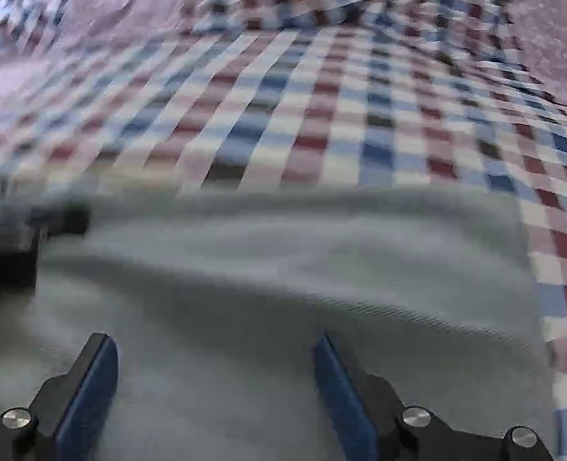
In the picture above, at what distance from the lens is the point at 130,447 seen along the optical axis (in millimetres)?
101

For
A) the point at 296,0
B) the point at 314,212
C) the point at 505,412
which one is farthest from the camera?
the point at 296,0

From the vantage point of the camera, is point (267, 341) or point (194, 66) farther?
point (194, 66)

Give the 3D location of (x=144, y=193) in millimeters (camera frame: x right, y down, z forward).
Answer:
(-70, -19, 190)

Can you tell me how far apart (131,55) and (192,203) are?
1.260ft

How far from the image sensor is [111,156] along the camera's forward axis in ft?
0.928

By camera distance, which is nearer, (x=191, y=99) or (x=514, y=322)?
(x=514, y=322)

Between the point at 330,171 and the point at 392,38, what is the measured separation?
0.336 meters

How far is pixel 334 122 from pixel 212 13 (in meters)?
0.333

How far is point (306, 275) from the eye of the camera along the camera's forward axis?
0.149 metres

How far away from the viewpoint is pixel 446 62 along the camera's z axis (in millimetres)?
453

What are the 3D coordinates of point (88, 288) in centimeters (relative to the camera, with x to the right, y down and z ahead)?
(-7.8, 2.3, 14.4)

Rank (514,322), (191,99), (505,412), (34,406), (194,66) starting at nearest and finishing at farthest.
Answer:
(34,406) → (505,412) → (514,322) → (191,99) → (194,66)

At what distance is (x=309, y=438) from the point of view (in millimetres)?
110

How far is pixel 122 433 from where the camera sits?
10.5 cm

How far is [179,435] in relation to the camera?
0.352 feet

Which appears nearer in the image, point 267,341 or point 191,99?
point 267,341

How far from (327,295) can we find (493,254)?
78mm

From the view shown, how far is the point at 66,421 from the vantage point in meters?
0.067

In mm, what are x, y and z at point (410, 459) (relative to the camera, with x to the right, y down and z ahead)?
(28, 46, 68)

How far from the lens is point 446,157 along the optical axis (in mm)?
284

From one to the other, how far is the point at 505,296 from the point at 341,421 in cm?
9.3

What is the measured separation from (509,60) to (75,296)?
0.612 meters
